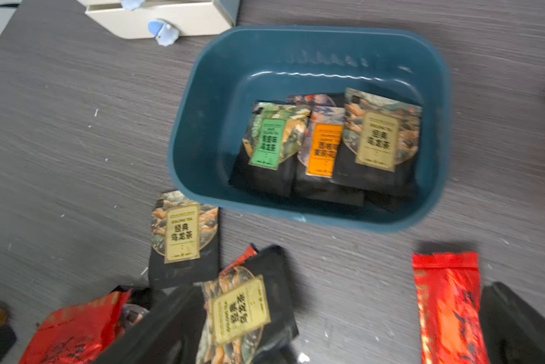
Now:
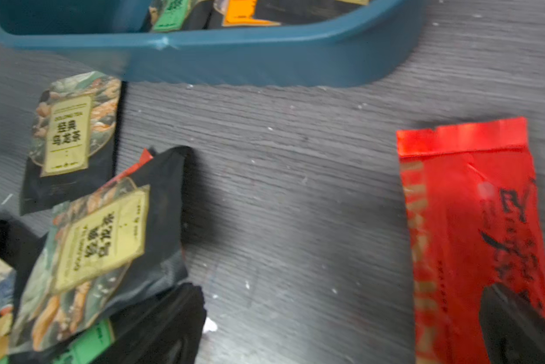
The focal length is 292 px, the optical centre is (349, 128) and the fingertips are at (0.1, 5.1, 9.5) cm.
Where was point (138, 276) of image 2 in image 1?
[272, 336]
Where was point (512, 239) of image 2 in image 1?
[468, 316]
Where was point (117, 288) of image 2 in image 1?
[260, 342]
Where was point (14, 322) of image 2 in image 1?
[196, 362]
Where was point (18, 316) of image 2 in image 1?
[197, 359]
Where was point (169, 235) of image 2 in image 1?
[285, 310]
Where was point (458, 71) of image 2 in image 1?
[444, 213]
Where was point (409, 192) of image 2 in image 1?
[418, 288]
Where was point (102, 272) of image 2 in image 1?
[246, 332]
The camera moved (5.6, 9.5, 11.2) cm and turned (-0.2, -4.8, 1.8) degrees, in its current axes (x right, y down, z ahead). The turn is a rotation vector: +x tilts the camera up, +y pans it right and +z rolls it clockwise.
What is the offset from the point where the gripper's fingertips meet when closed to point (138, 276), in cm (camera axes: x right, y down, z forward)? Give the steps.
Same point in image 1: (272, 336)
Lens distortion: small
With the camera's turn undone = (272, 336) rotated by (0.2, 4.8, -1.8) degrees = (304, 333)
Parallax in x = 304 - 138 = 166 px
Pixels from centre = 304 - 349 = -45 px
Depth = (focal length * move right - pixels from centre * move ahead) / parallax = (292 * 5.6 - (-45) * 11.2) / 166 = (1635.2 - (-504)) / 166 = 2139.2 / 166 = 12.9 cm
Right of the camera ≈ -9.3 cm
Down from the camera ≈ 6.1 cm
Offset = (right, down, depth) - fingertips = (-9.3, 6.1, 12.9) - (0.1, 5.1, 9.5) = (-9.4, 1.0, 3.4) cm
Is that point where the fingertips would close? no
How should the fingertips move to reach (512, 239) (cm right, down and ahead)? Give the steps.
Same point in image 1: (468, 316)
Lens distortion: small, but non-square pixels can throw off triangulation
Estimated depth ≈ 11.0 cm
Right of the camera ≈ 6.1 cm
Down from the camera ≈ 3.9 cm
Offset = (right, down, depth) - fingertips = (6.1, 3.9, 11.0) - (0.1, 5.1, 9.5) = (6.0, -1.2, 1.5) cm
Is that point where the fingertips would close? no
